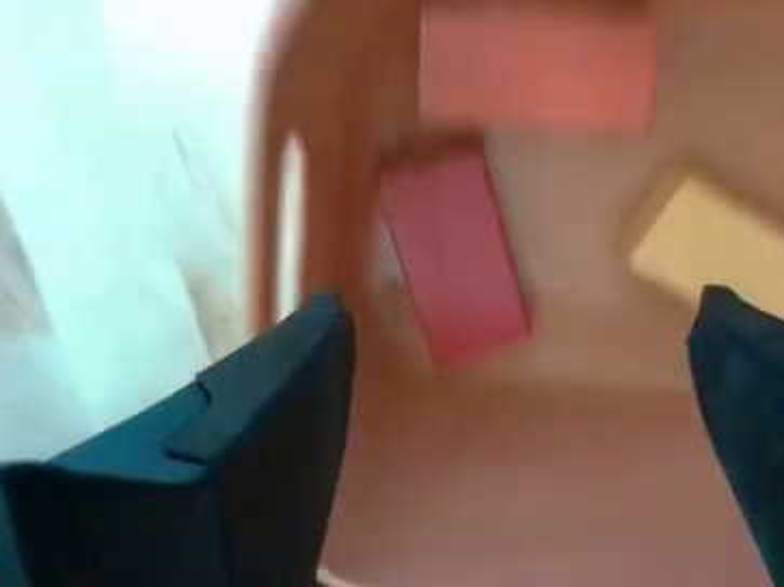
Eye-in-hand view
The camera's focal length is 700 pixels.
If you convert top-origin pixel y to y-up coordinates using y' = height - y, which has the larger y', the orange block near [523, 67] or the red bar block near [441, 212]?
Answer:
The orange block.
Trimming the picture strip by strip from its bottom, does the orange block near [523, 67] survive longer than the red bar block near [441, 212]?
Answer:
Yes.
